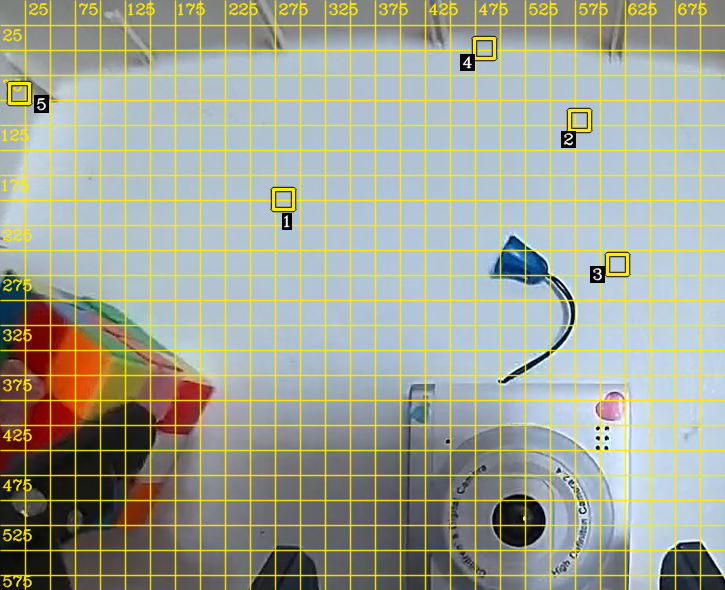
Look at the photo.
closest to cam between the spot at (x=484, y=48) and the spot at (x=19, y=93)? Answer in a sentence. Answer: The spot at (x=484, y=48) is closer to the camera.
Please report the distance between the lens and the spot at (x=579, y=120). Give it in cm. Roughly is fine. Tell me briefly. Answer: Close to 17 cm.
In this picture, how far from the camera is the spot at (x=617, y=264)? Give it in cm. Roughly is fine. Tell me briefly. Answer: Close to 16 cm.
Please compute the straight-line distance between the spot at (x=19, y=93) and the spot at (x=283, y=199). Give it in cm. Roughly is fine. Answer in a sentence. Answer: I get 14 cm.
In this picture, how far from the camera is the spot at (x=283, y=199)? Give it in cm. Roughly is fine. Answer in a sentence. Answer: That's 19 cm.
